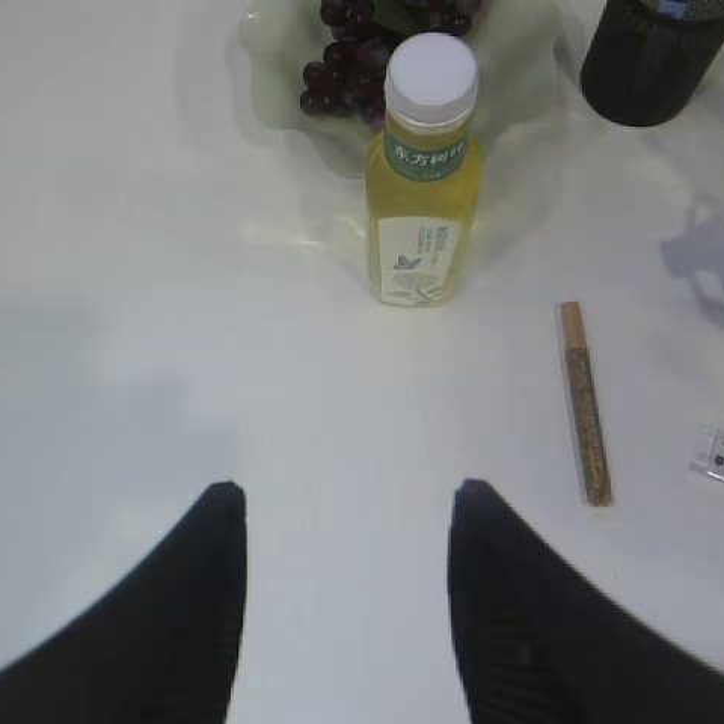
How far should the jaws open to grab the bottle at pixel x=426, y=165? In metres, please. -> Approx. 0.058 m
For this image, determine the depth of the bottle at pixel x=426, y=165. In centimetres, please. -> Approx. 35.3 cm
